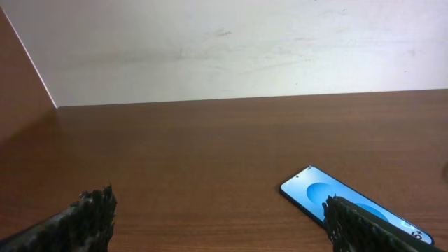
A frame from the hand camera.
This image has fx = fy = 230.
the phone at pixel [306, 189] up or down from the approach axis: down
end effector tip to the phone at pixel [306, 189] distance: 0.251 m
